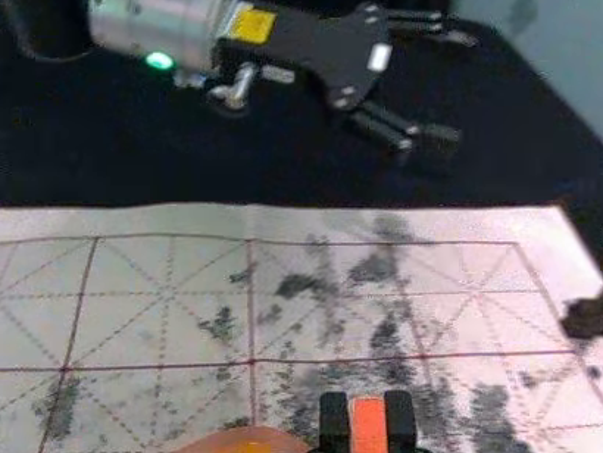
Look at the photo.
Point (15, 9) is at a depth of 345 mm.
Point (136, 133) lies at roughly 494 mm from the camera.
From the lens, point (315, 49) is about 334 mm away.
